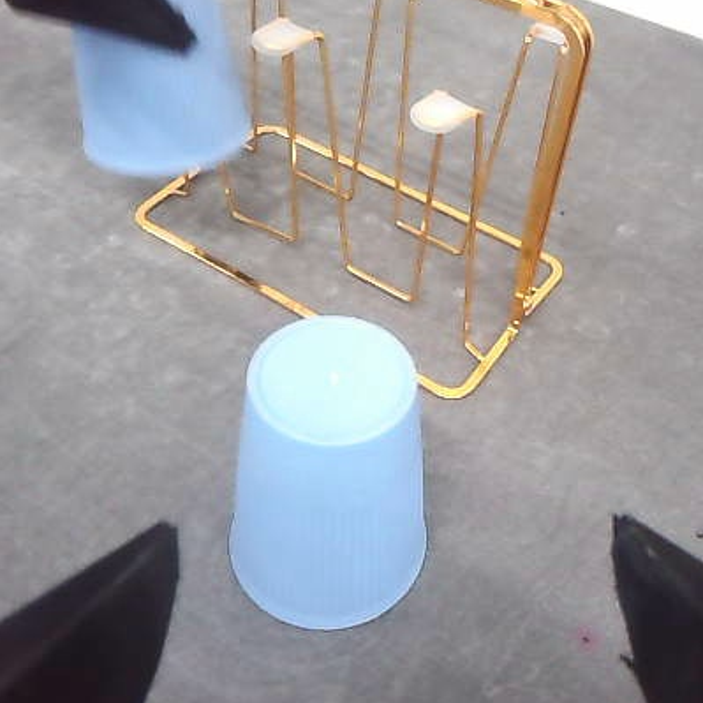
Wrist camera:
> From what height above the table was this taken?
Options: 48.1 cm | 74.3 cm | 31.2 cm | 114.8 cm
31.2 cm
